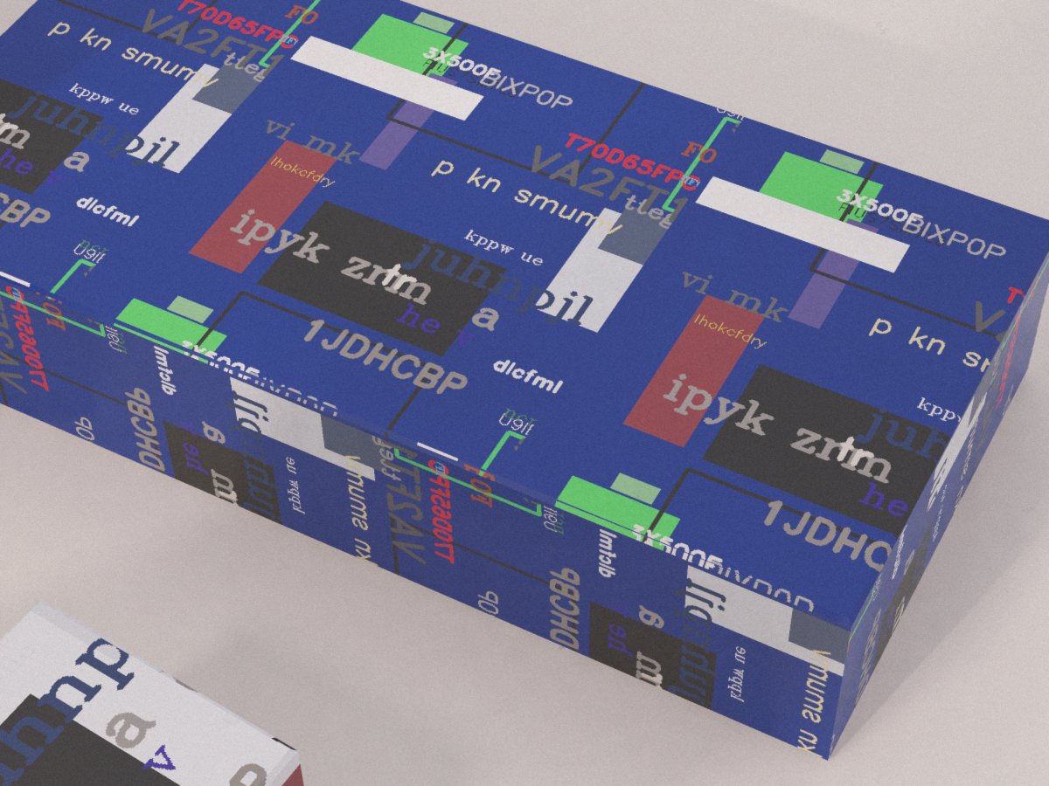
Operator: Is pixel (x=100, y=693) set back farther from the camera than pixel (x=495, y=597)? Reply YES or NO.
Robot: NO.
Operator: How far from the camera would you say pixel (x=267, y=448) is?
Robot: 36.3 centimeters.
Operator: distance from camera to pixel (x=130, y=644)?
Robot: 36.3 centimeters.
Operator: In three-dimensional space, how far apart are pixel (x=442, y=183) and pixel (x=543, y=513)?
Robot: 7.0 centimeters.
Operator: From the camera, how far is pixel (x=543, y=513)?
Robot: 33.7 centimeters.
